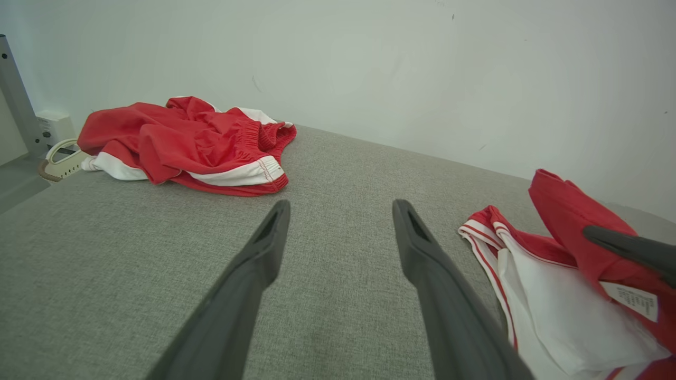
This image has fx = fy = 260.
The point at (462, 202) is at a depth of 0.314m.
The distance between the lens and the point at (394, 162) is 0.384m.
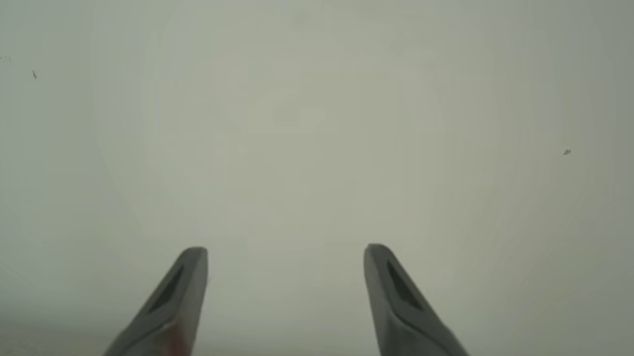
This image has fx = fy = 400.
The point at (21, 195) is at a depth of 0.410m.
The distance between the lens and the point at (67, 35) is 0.385m.
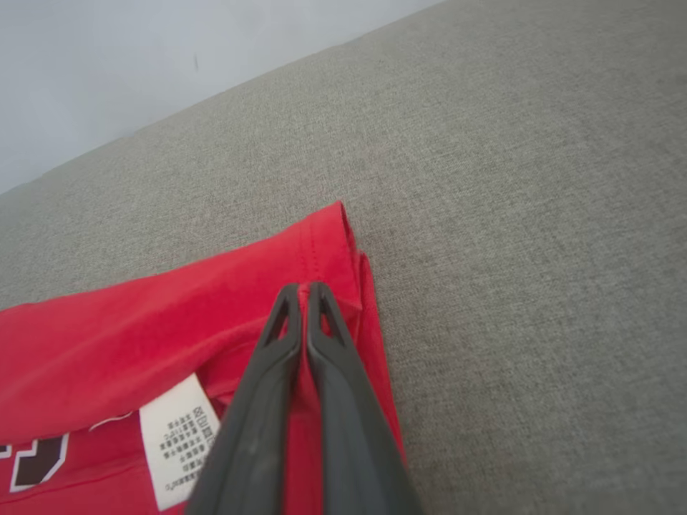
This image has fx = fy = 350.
The red hem at (325, 249) is at a depth of 0.140m.
The distance between the lens and the point at (134, 46) is 0.436m.
